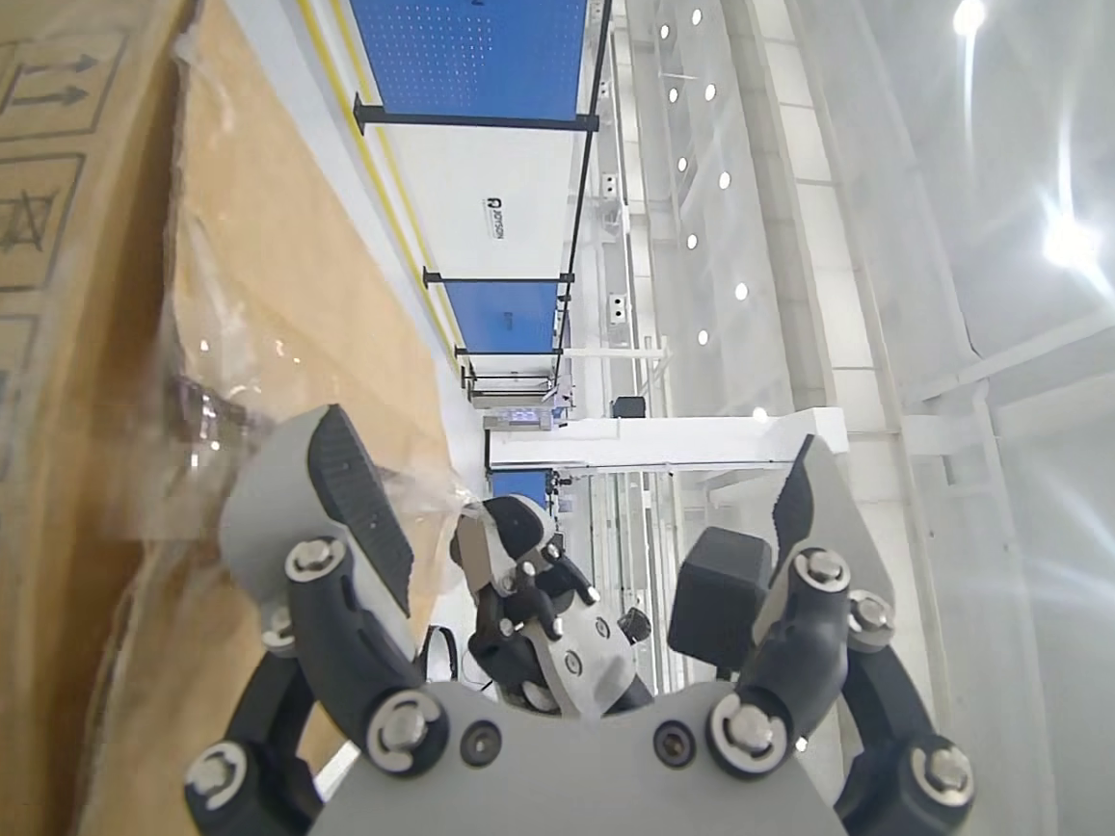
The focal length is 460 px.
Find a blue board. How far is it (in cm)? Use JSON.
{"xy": [468, 8], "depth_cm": 173.1}
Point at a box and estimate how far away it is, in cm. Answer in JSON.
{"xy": [190, 185], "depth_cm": 11.3}
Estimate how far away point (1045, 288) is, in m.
4.64
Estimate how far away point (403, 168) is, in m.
2.48
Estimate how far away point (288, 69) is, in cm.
146.8
